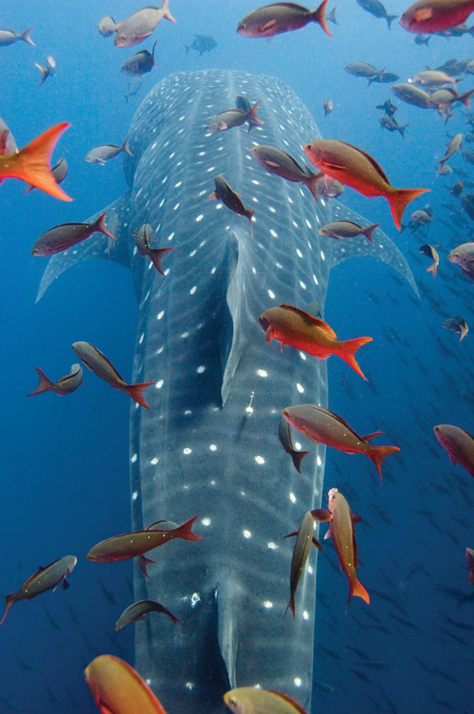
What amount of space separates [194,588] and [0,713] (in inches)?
319

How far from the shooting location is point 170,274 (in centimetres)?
423

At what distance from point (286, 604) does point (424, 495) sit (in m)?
6.53

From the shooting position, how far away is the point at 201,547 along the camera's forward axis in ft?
8.79

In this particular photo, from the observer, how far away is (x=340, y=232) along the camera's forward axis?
4021mm

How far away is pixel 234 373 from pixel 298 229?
230cm

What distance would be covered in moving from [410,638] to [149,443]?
653 cm

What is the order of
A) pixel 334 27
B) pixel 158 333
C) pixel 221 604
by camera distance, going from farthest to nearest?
pixel 334 27 > pixel 158 333 > pixel 221 604

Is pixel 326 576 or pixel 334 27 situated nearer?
pixel 326 576

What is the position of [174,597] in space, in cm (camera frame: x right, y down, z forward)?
(-37, 141, 256)

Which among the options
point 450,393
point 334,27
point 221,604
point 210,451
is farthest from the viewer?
point 334,27

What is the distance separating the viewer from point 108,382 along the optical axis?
2.74 m

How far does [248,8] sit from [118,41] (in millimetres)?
56329

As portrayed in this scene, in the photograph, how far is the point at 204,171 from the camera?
16.9 feet

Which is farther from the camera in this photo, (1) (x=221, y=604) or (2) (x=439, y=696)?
(2) (x=439, y=696)

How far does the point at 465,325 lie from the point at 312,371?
1.92m

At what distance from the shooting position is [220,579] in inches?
99.5

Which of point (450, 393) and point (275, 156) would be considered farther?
point (450, 393)

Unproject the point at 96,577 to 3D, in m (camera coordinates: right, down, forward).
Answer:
(-2.89, 4.54, 8.96)

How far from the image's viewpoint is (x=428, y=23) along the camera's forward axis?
2819mm

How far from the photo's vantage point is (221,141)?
5566mm

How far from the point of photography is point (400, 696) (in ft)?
22.7

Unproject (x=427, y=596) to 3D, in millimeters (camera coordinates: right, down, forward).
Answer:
(3280, 4112, 7475)
